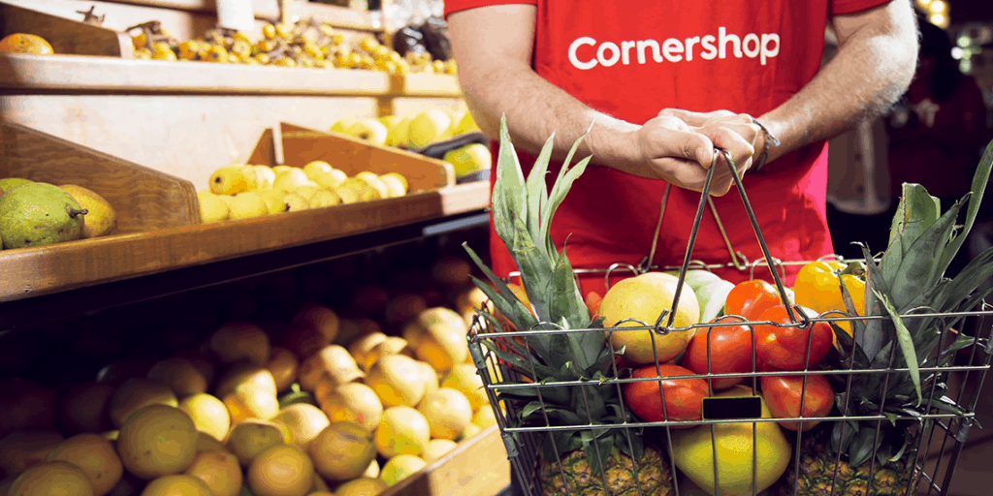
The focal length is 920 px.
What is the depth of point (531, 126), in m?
1.306
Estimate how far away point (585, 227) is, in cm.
151.0
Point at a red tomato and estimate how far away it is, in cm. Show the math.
Pixel: (672, 390)
Edge pixels: (624, 391), (705, 397)
Span in pixels = √((705 − 624)² + (397 − 391)²) = 81 px
Real span ≈ 9.0 cm
Depth = focal length × real span ÷ span in pixels = 920 × 9.0 ÷ 81 = 102.2 cm
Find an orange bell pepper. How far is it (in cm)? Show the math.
Pixel: (829, 290)
Edge pixels: (796, 275), (864, 306)
Span in pixels = √((864 − 796)² + (306 − 275)²) = 75 px
Real span ≈ 8.9 cm
Depth = focal length × real span ÷ span in pixels = 920 × 8.9 ÷ 75 = 109.2 cm
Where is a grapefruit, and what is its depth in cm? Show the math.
Pixel: (649, 312)
Edge pixels: (603, 299), (692, 333)
Span in pixels = √((692 − 603)² + (333 − 299)²) = 95 px
Real span ≈ 11.1 cm
Depth = focal length × real span ÷ span in pixels = 920 × 11.1 ÷ 95 = 107.5 cm
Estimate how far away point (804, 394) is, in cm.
100.9
